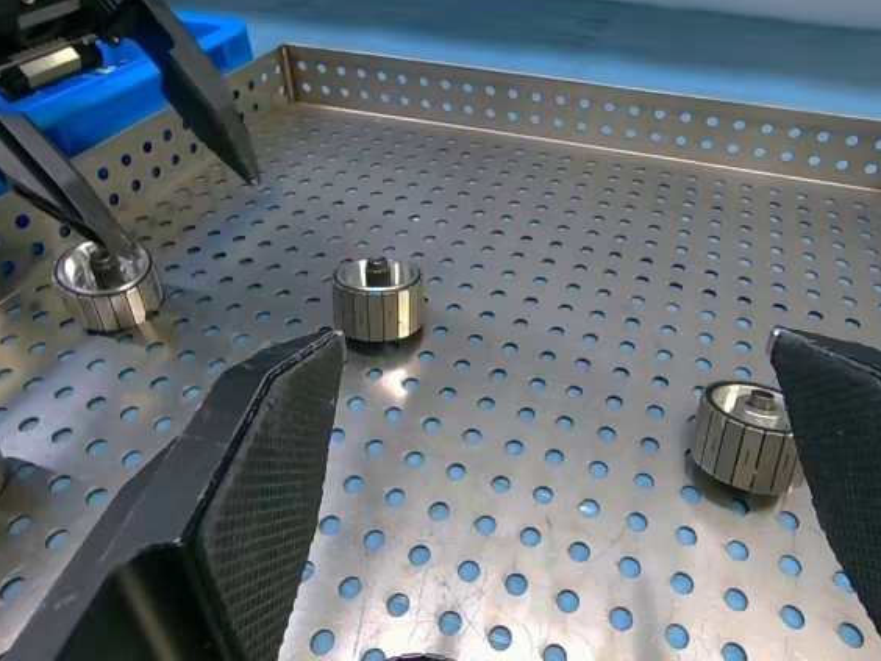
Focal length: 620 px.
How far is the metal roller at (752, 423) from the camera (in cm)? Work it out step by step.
Real size ≈ 3.3 cm
Edge pixels: (743, 489), (758, 385)
Size in pixels = √((758 − 743)² + (489 − 385)²) = 105 px
Depth = focal length × real size ÷ size in pixels = 620 × 3.3 ÷ 105 = 19.5 cm
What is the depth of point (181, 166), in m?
0.350
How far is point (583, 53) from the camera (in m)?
0.489
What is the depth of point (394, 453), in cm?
20.7
